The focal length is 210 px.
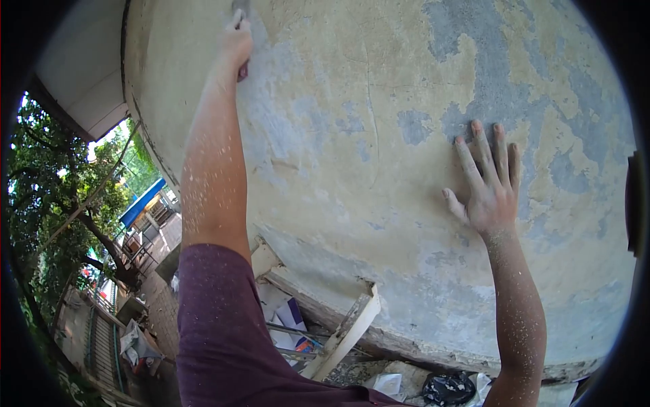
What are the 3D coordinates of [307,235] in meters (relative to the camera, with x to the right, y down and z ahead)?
(-0.055, 0.100, 0.660)

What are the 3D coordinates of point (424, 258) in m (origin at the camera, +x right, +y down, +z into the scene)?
(0.219, 0.120, 0.413)

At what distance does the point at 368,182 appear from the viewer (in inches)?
14.25

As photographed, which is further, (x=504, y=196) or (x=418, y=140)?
(x=418, y=140)

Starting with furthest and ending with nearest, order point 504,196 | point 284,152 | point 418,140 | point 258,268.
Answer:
1. point 258,268
2. point 284,152
3. point 418,140
4. point 504,196

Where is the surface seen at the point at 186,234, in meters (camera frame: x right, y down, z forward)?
(-0.144, 0.032, 0.179)

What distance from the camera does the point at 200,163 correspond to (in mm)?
189

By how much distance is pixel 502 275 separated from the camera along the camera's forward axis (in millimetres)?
192

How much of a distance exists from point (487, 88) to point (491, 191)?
0.13 metres

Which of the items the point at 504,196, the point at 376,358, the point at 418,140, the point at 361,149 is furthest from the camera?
the point at 376,358

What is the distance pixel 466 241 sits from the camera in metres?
0.31

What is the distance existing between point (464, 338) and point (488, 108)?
82.5 centimetres

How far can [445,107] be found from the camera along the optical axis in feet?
0.68

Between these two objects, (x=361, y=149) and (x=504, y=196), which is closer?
(x=504, y=196)

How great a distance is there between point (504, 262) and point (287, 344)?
1.73 metres

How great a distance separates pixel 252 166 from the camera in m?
0.57

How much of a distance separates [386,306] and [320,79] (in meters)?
0.79

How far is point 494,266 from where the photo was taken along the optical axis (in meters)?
0.21

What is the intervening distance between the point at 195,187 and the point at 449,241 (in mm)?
400

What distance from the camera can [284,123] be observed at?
0.39 m

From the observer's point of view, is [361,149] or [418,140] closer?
[418,140]

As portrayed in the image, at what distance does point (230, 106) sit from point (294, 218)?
0.44 meters

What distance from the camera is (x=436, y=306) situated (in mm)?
518
